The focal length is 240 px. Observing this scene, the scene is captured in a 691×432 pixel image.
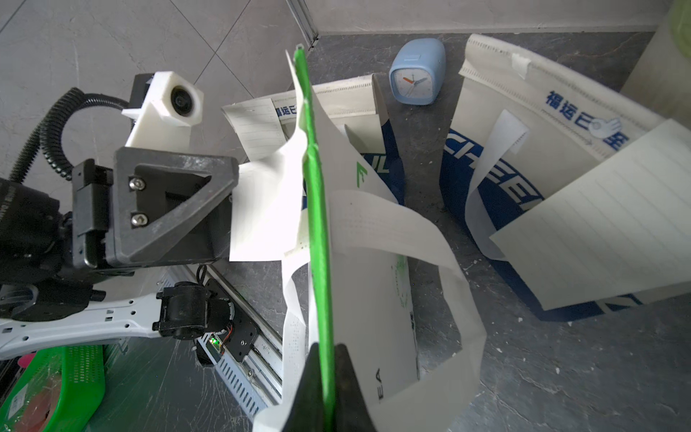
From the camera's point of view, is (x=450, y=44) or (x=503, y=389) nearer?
(x=503, y=389)

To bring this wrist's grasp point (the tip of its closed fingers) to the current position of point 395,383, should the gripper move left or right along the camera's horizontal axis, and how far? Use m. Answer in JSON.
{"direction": "right", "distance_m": 0.039}

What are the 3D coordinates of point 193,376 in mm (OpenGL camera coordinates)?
(-294, -313, -508)

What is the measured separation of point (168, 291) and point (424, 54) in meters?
0.598

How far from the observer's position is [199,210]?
144 millimetres

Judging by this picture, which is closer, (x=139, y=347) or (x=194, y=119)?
(x=194, y=119)

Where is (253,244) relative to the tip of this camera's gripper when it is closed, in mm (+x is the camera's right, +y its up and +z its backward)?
(-55, 33, -68)

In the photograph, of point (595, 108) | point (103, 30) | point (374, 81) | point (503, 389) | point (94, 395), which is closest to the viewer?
point (595, 108)

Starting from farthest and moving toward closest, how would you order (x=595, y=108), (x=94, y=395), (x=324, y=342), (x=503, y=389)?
(x=94, y=395), (x=503, y=389), (x=595, y=108), (x=324, y=342)

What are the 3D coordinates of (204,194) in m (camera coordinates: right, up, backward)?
(-0.076, 0.012, -0.144)

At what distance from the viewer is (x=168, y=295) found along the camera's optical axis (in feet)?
1.375

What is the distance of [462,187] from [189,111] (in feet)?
0.951

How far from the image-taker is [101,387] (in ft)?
1.949

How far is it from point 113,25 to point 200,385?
0.690 meters

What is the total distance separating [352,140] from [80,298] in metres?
0.287

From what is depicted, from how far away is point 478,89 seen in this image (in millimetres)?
203

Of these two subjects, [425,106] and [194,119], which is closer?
[194,119]

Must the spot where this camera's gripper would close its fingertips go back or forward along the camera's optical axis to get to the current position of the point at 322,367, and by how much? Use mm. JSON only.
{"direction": "back", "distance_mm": 29}

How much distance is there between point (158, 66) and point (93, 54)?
0.351ft

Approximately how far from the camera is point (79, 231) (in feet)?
0.456

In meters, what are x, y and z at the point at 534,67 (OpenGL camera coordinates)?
(0.132, 0.091, -0.158)

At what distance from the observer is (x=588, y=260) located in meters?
0.163

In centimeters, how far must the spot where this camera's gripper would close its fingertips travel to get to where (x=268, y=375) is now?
42.4

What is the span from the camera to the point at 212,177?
14.5cm

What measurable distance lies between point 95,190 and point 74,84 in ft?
1.735

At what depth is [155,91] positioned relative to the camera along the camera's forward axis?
0.174 metres

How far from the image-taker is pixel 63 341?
345 mm
